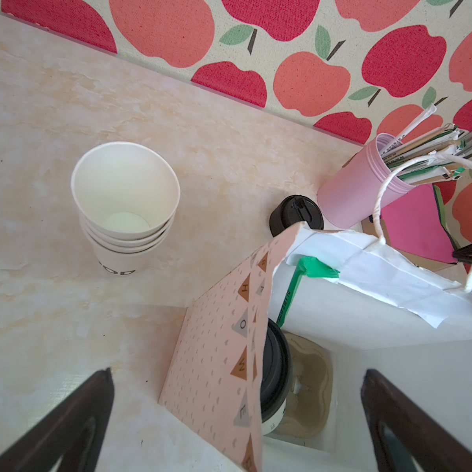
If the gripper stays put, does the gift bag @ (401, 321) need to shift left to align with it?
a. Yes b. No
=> a
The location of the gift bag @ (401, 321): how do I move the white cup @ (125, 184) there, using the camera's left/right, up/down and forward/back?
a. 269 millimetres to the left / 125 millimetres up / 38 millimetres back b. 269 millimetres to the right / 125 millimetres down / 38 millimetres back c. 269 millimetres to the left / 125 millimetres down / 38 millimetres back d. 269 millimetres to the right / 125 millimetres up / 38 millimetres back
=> b
